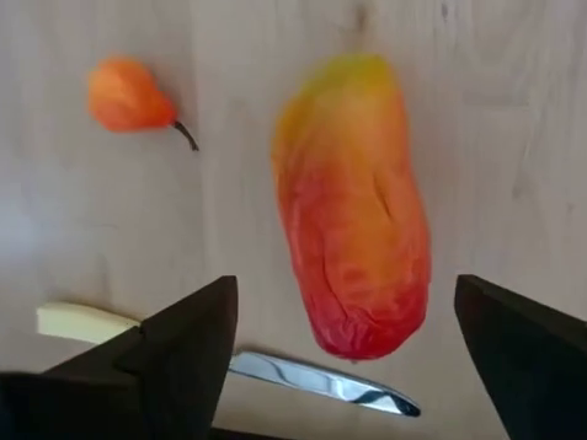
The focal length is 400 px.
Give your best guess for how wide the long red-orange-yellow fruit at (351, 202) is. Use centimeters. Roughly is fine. roughly 5 centimeters
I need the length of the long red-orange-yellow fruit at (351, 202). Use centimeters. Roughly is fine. roughly 11 centimeters
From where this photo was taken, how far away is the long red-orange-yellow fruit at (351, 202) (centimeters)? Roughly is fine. roughly 13 centimeters
